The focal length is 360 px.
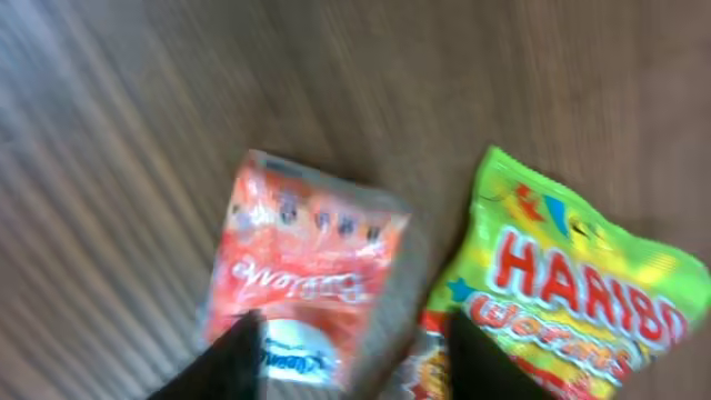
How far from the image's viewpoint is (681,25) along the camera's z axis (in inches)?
6.38

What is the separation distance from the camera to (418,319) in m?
0.174

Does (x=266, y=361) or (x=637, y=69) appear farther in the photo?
(x=637, y=69)

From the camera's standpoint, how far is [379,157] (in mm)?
143

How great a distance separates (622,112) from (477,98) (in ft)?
0.262

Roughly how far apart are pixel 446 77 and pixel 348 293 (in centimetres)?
9.0

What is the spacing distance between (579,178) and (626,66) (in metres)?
0.053

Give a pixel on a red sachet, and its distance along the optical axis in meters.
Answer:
[300, 267], 0.116 meters

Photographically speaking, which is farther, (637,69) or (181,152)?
(637,69)

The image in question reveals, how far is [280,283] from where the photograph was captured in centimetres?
11.7

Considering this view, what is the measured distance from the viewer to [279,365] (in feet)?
0.413

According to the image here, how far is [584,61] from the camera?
0.154 meters

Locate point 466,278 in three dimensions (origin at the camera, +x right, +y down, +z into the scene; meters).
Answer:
(0.044, 0.031, 0.146)

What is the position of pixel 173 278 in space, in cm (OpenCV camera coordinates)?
(-7.0, 2.9, 13.6)

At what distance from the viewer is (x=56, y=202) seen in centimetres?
11.8

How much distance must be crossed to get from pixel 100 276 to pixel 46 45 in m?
0.077

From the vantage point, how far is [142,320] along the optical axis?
139 millimetres

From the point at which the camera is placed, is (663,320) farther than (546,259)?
Yes
